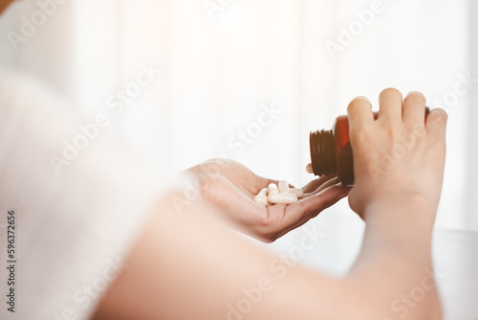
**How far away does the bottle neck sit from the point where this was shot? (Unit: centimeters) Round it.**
approx. 61 centimeters

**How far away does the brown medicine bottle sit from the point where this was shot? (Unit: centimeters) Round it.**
approx. 60 centimeters

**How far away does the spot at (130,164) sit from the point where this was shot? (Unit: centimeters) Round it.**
approx. 40 centimeters

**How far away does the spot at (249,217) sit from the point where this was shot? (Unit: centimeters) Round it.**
approx. 65 centimeters

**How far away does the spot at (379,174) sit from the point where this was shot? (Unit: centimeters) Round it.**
approx. 49 centimeters

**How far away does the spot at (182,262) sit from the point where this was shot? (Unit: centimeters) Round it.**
approx. 39 centimeters

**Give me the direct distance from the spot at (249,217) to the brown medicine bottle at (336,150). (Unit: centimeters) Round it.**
approx. 11 centimeters

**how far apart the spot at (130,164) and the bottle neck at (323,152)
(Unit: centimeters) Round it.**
approx. 24 centimeters

